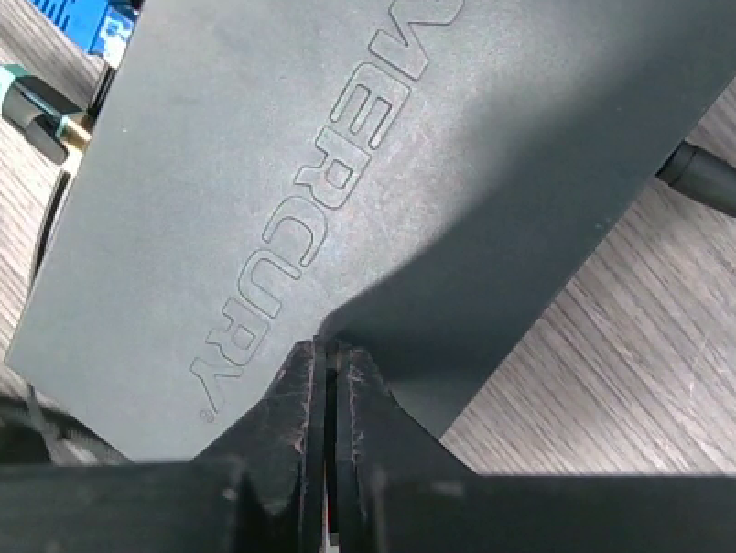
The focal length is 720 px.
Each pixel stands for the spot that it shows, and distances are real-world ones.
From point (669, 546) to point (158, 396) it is 152 millimeters.
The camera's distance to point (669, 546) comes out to 33 millimeters.
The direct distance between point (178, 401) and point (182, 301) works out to 26 millimeters.
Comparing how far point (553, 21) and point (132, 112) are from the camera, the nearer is point (553, 21).
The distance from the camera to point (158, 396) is 170 millimeters.
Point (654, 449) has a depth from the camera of 165 millimeters.
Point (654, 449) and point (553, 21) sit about 100 millimeters from each other.
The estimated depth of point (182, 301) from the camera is 160 millimeters.
